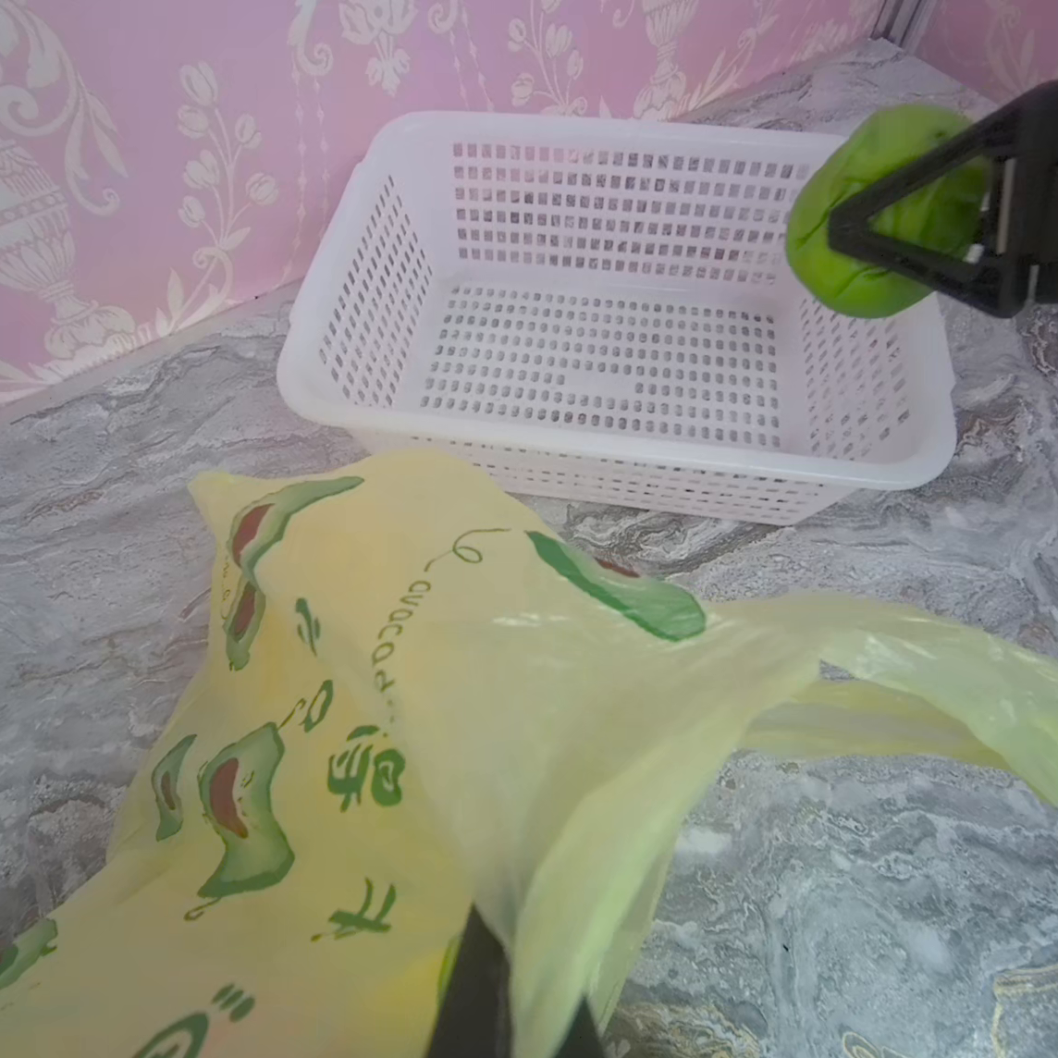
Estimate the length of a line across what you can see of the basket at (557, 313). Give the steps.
Actual size ≈ 35.5 cm
Opposite edges: (300, 288), (945, 341)
Apparent size = √((945 - 300)² + (341 - 288)²) = 647 px
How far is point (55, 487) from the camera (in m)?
0.434
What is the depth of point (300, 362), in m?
0.338
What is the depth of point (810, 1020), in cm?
28.5
